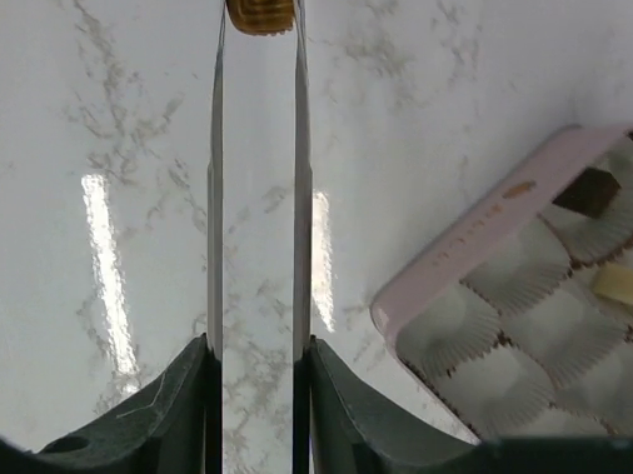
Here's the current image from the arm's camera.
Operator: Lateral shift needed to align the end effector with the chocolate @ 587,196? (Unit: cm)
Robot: right: 19.4 centimetres
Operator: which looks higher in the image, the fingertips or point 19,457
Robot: the fingertips
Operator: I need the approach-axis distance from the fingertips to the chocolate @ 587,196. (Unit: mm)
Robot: 141 millimetres
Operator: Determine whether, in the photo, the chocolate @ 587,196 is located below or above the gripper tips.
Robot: above
